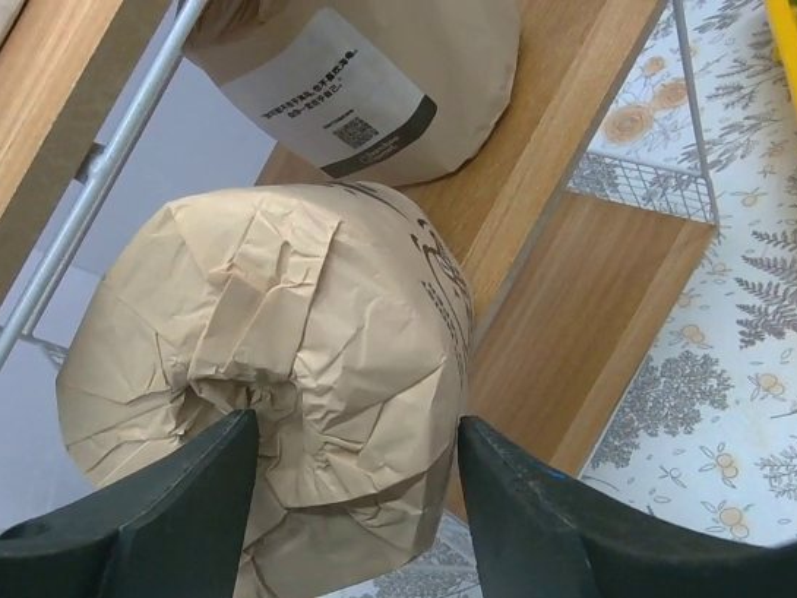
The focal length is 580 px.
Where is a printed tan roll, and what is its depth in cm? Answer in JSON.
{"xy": [383, 91], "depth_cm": 21.7}
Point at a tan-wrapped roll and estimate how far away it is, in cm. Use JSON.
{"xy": [309, 306], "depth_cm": 12.0}
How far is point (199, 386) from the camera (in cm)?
12.8
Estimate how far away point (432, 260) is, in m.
0.155
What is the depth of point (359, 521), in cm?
12.9
